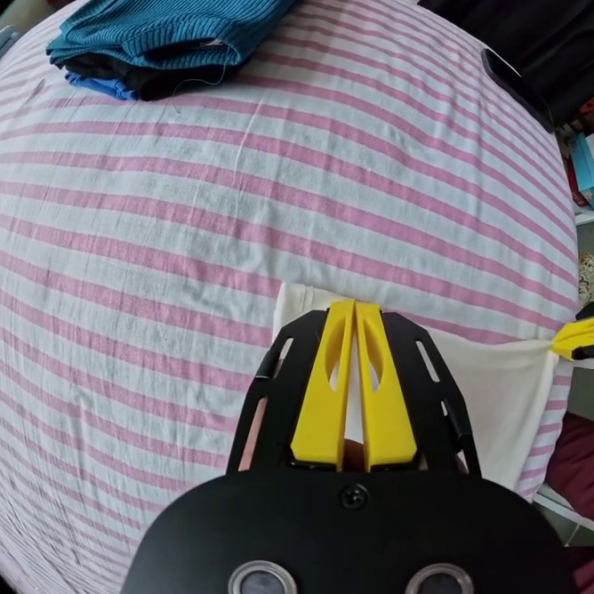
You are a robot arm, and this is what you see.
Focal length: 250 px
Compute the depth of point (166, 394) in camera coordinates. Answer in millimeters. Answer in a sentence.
From where the picture was taken, point (166, 394) is about 169 mm away.
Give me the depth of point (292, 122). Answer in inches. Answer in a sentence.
The depth of point (292, 122) is 7.2 in.
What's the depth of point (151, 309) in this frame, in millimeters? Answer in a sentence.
From the viewpoint of this photo, point (151, 309) is 170 mm away.
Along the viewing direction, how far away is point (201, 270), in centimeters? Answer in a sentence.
The distance between the lens and point (201, 270) is 17.5 cm.
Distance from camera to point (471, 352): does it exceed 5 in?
Yes
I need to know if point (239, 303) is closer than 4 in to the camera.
No
